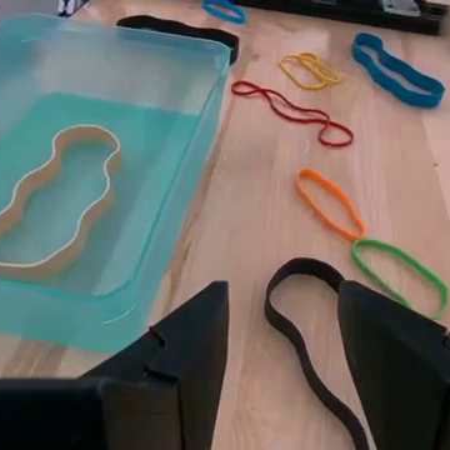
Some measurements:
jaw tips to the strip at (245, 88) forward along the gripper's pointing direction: 34.3 cm
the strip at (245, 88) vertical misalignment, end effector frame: 4.3 cm up
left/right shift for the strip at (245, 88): 0.9 cm left
